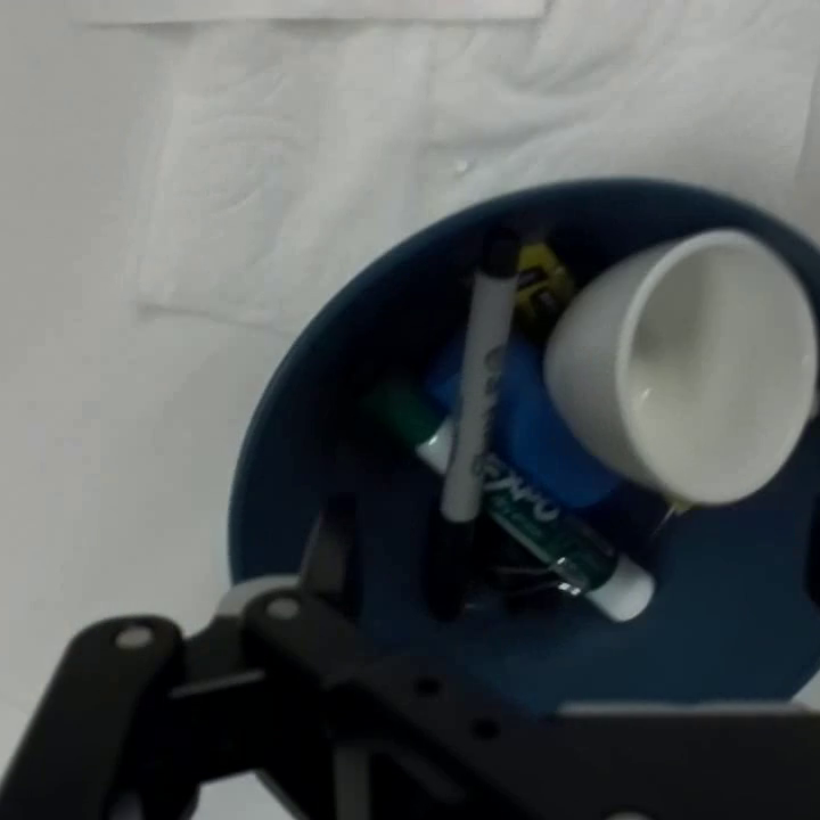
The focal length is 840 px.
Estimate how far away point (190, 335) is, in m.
0.24
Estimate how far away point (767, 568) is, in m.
0.24
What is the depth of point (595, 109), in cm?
23.3
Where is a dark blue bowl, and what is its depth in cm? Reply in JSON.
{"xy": [729, 639], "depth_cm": 24.7}
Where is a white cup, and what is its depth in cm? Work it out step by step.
Location: (683, 339)
Edges: (615, 469), (773, 252)
Size in the image = √((773 - 615)² + (469 - 252)²) = 268 px
True size ≈ 6.1 cm
Depth = focal length · true size / size in the image = 840 · 6.1 / 268 = 19.1 cm
